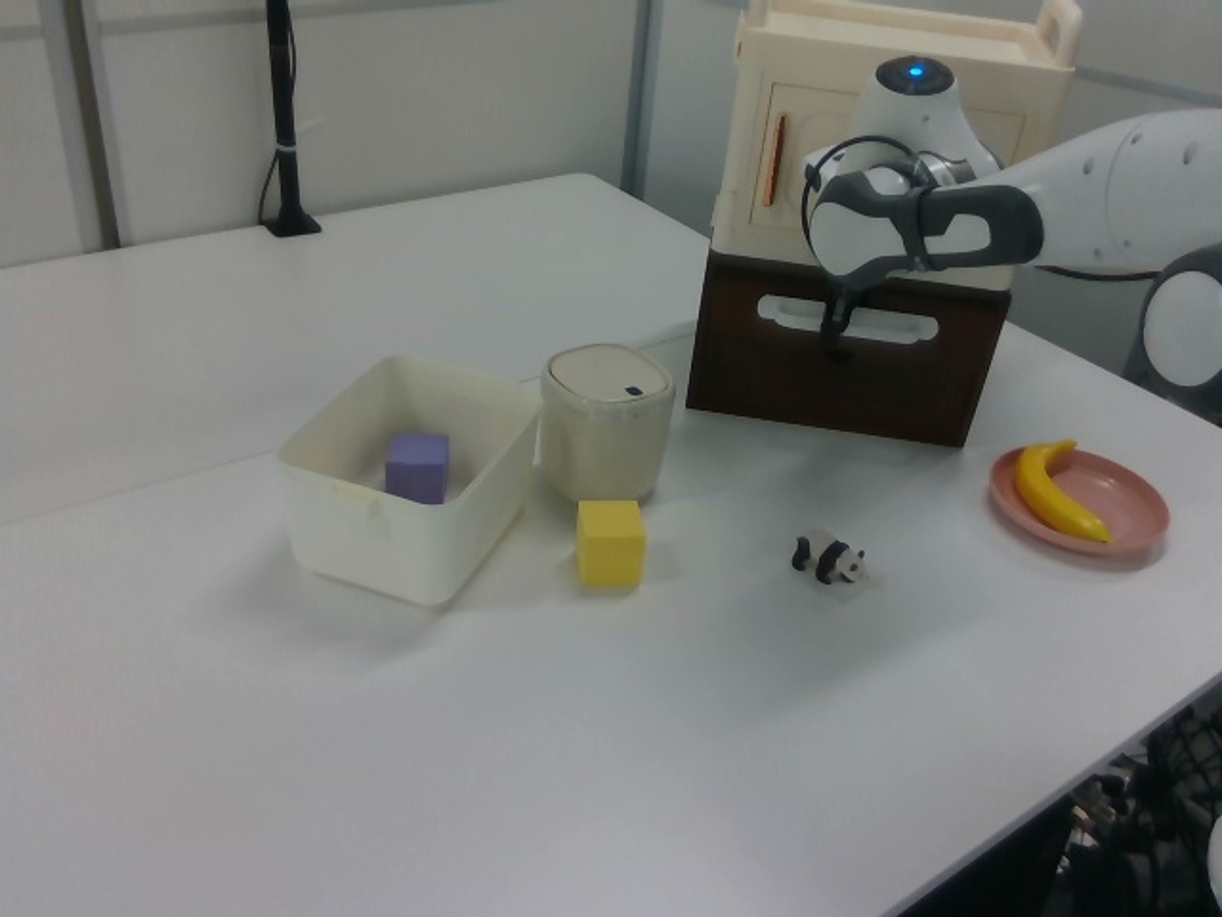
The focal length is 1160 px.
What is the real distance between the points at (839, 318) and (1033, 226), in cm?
38.7
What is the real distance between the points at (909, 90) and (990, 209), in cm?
20.8
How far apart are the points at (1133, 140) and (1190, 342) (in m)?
0.189
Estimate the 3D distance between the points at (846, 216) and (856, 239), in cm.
2.1
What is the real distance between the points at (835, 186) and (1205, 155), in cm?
33.4
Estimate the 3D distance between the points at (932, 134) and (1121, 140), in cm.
24.0
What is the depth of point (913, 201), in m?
0.923
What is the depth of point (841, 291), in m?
1.223
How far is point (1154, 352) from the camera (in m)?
0.704
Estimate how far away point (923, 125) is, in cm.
102.0
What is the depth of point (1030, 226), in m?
0.841
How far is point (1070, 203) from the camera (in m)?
0.822
